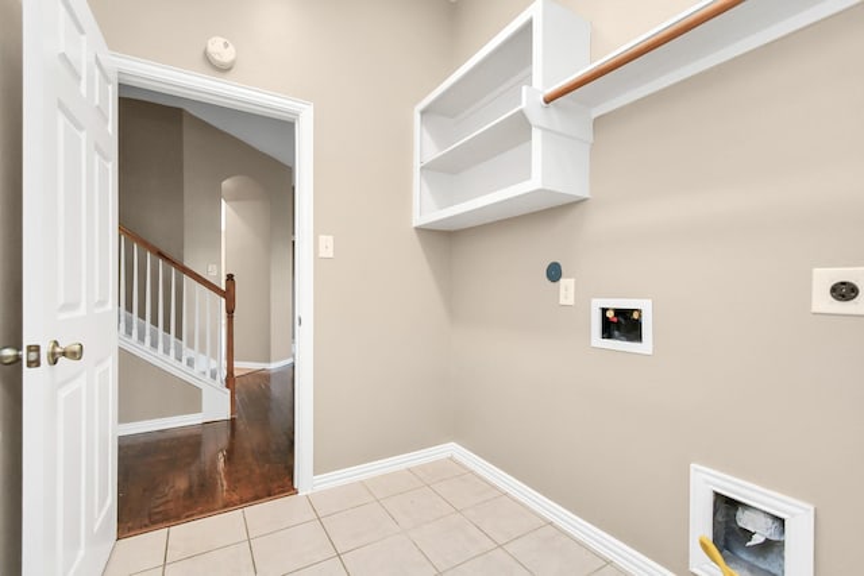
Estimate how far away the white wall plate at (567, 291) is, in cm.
174.7
